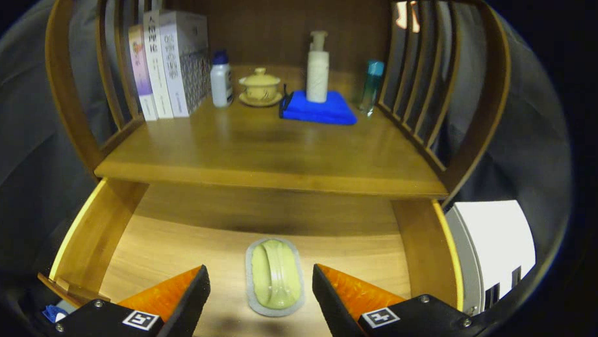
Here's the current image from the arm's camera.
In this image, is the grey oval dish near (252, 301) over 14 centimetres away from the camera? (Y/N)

Y

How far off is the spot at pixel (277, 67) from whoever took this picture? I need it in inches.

About 17.6 inches from the camera.

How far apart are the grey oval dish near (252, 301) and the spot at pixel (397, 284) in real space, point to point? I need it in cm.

Somewhere around 21.9 centimetres.

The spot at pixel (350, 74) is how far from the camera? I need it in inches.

Roughly 18.3 inches.

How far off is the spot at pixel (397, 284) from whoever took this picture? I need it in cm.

The depth is 25.7 centimetres.

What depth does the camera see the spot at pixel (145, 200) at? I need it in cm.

Maybe 31.5 centimetres.

